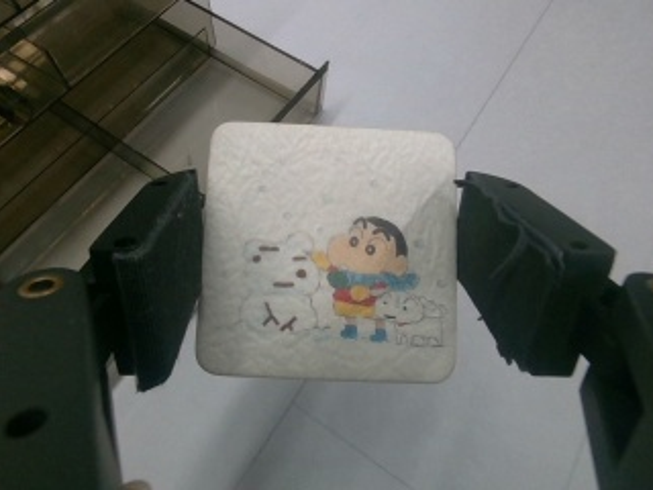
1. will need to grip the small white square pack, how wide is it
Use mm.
51 mm
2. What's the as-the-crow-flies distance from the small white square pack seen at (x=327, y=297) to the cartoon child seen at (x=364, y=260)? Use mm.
11 mm
